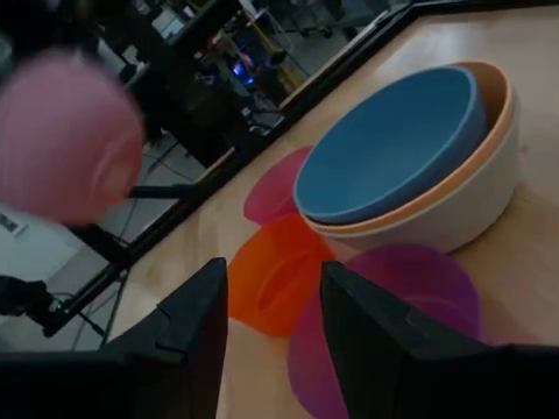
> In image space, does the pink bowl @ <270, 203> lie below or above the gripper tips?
above
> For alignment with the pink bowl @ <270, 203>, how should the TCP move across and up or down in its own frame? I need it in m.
0.03 meters to the right, then 0.10 meters down
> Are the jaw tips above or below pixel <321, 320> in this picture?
above
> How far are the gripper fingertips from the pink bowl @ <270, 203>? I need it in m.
0.37 meters
